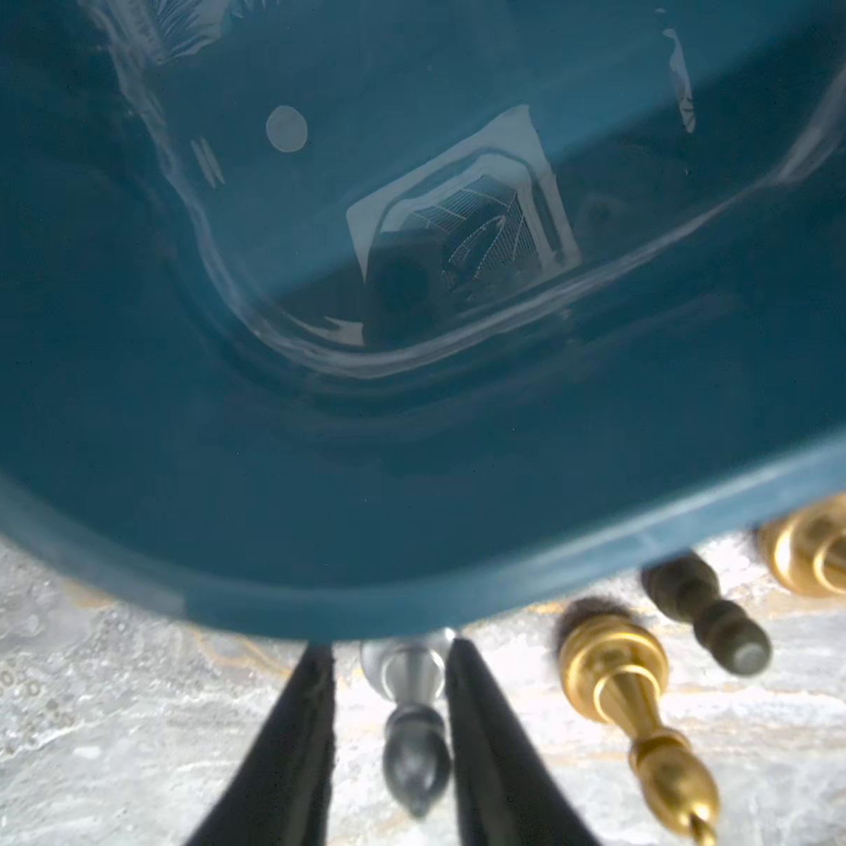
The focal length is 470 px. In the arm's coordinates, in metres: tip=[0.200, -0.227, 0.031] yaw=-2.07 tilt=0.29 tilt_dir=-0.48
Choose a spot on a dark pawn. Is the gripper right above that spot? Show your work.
Dark pawn: pixel (679, 583)
Going straight down, the gripper lands at: (395, 668)
Offset right in the picture ≈ 0.065 m
Offset up in the picture ≈ 0.009 m
Picture right, in the arm's axes = (cos(yaw), sin(yaw)) = (cos(-2.07), sin(-2.07)) = (-0.479, -0.878)
Picture up, in the arm's axes = (-sin(yaw), cos(yaw)) = (0.878, -0.479)
Move = offset right · picture right + offset up · picture up = 0.065 · (-0.479, -0.878) + 0.009 · (0.878, -0.479) = (-0.023, -0.061) m
Goal = tip + move = (0.200, -0.227) + (-0.023, -0.061) = (0.177, -0.288) m
Distance to move = √((-0.023)² + (-0.061)²) = 0.065 m
Lined up (within 0.02 m)? 0.065 ≥ 0.02, so no
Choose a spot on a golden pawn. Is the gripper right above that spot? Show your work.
Golden pawn: pixel (612, 662)
Going straight down, the gripper lands at: (395, 668)
Offset right in the picture ≈ 0.049 m
Offset up in the picture ≈ -0.008 m
Picture right, in the arm's axes = (cos(yaw), sin(yaw)) = (cos(-2.07), sin(-2.07)) = (-0.479, -0.878)
Picture up, in the arm's axes = (-sin(yaw), cos(yaw)) = (0.878, -0.479)
Move = offset right · picture right + offset up · picture up = 0.049 · (-0.479, -0.878) + (-0.008) · (0.878, -0.479) = (-0.030, -0.039) m
Goal = tip + move = (0.200, -0.227) + (-0.030, -0.039) = (0.170, -0.266) m
Distance to move = √((-0.030)² + (-0.039)²) = 0.049 m
Lined up (within 0.02 m)? 0.049 ≥ 0.02, so no
